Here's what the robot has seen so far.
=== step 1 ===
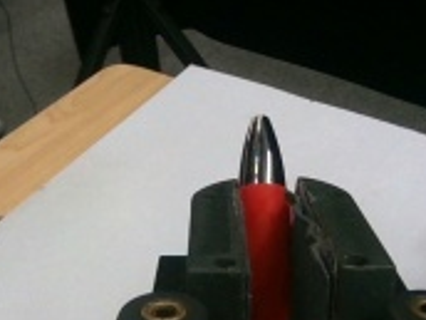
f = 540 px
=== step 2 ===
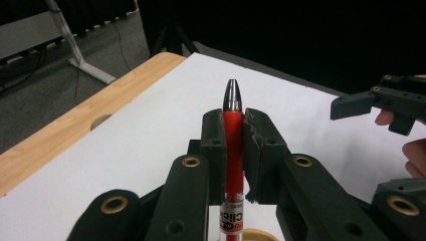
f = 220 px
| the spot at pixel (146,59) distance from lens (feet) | 5.6 |
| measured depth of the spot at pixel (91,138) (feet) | 1.1 |
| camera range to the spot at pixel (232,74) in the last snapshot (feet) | 1.4 |
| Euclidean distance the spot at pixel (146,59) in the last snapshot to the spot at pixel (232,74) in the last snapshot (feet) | 4.8 |
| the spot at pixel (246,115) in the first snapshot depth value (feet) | 1.5 |
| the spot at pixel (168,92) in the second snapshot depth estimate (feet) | 1.3 |
